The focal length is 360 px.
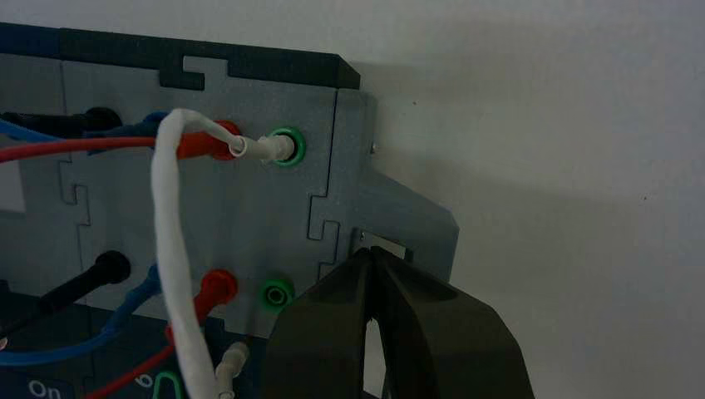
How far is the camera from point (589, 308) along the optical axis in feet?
0.419

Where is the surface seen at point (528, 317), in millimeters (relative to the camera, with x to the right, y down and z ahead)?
(67, 45, 132)

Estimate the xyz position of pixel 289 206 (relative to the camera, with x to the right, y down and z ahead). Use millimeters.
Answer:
(-20, 3, 118)

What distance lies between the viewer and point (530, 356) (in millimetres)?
137

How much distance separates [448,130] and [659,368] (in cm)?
11.9

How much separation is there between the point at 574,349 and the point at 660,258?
0.146 ft

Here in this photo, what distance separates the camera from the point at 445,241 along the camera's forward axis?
0.112m

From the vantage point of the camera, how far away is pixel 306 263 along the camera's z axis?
0.124 m

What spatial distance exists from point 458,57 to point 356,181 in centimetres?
5.1

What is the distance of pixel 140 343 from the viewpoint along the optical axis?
0.477ft

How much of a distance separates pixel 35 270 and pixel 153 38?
111 millimetres

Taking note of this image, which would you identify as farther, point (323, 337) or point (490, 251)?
point (490, 251)

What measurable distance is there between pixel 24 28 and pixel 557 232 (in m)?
0.188

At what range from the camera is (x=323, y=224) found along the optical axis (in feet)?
0.388

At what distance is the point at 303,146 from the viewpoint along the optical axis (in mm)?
110

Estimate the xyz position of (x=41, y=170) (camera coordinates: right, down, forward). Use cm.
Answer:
(-11.5, -1.0, 13.0)

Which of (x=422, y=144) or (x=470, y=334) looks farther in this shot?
(x=422, y=144)

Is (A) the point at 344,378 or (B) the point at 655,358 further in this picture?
(B) the point at 655,358

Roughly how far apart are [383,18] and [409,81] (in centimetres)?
2.1

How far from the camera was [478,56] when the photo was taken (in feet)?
0.361

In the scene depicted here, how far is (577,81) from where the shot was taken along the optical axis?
0.108 meters
